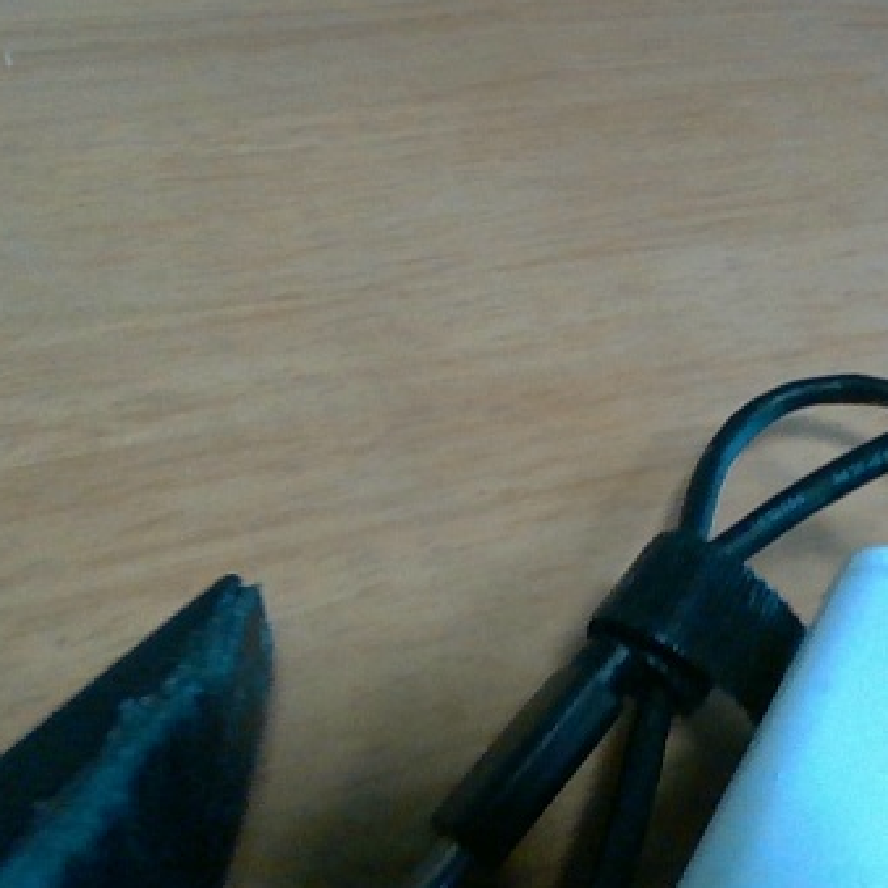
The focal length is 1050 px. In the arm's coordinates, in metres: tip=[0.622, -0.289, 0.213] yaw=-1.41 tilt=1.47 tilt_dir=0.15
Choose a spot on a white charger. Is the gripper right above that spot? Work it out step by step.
White charger: pixel (873, 818)
Where the gripper would land: (645, 665)
Offset right in the picture ≈ 0.015 m
Offset up in the picture ≈ -0.024 m
Picture right, in the arm's axes = (cos(yaw), sin(yaw)) = (cos(-1.41), sin(-1.41)) = (0.160, -0.987)
Picture up, in the arm's axes = (-sin(yaw), cos(yaw)) = (0.987, 0.160)
Move = offset right × picture right + offset up × picture up = 0.015 × (0.160, -0.987) + (-0.024) × (0.987, 0.160) = (-0.021, -0.019) m
Goal = tip + move = (0.622, -0.289) + (-0.021, -0.019) = (0.601, -0.308) m
Length of the move = √((-0.021)² + (-0.019)²) = 0.028 m
Lined up (within 0.02 m)? 0.028 ≥ 0.02, so no
